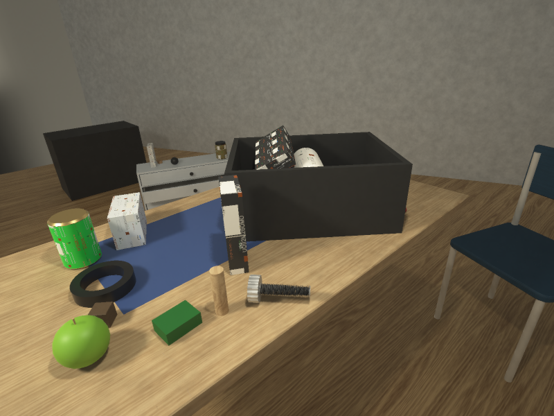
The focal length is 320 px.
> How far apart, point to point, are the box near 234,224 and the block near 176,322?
Around 0.190 m.
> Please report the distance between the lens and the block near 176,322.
Roughly 0.508 m.
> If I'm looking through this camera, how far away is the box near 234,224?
It's roughly 0.597 m from the lens.
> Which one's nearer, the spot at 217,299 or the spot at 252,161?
It's the spot at 217,299.
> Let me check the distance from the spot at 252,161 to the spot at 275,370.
Around 0.971 m.
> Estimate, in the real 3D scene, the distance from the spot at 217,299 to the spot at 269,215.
Just about 0.251 m.
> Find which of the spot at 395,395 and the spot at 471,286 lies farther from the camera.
The spot at 471,286, it's more distant.
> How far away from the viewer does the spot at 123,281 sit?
0.602 m or so.
